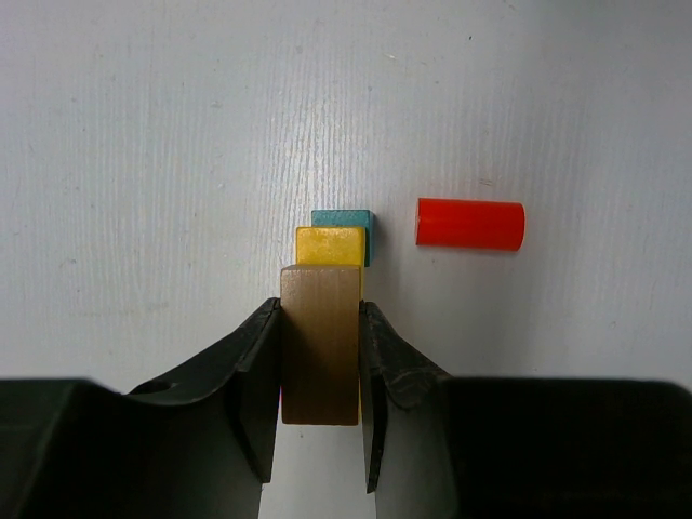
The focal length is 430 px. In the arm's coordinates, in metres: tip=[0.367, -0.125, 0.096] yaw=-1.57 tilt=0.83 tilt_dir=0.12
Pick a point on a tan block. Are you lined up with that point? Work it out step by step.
Tan block: pixel (321, 362)
Where the gripper would land, going straight down: (322, 311)
Gap right in the image ≈ 0.002 m
Gap up in the image ≈ -0.014 m
Image right, in the arm's axes = (cos(yaw), sin(yaw)) = (cos(-1.57), sin(-1.57)) = (0.001, -1.000)
Image up, in the arm's axes = (-sin(yaw), cos(yaw)) = (1.000, 0.001)
Move = gap right × image right + gap up × image up = 0.002 × (0.001, -1.000) + (-0.014) × (1.000, 0.001) = (-0.014, -0.002) m
New position = tip + move = (0.367, -0.125) + (-0.014, -0.002) = (0.353, -0.127) m
Distance to move = √((-0.014)² + (-0.002)²) = 0.014 m
Lined up (within 0.02 m)? 0.014 < 0.02, so yes
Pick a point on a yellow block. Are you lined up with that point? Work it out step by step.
Yellow block: pixel (330, 245)
Where the gripper would land, going straight down: (322, 311)
Gap right in the image ≈ 0.001 m
Gap up in the image ≈ 0.023 m
Image right, in the arm's axes = (cos(yaw), sin(yaw)) = (cos(-1.57), sin(-1.57)) = (0.001, -1.000)
Image up, in the arm's axes = (-sin(yaw), cos(yaw)) = (1.000, 0.001)
Move = gap right × image right + gap up × image up = 0.001 × (0.001, -1.000) + 0.023 × (1.000, 0.001) = (0.023, -0.001) m
New position = tip + move = (0.367, -0.125) + (0.023, -0.001) = (0.390, -0.126) m
Distance to move = √(0.023² + (-0.001)²) = 0.023 m
Lined up (within 0.02 m)? 0.023 ≥ 0.02, so no
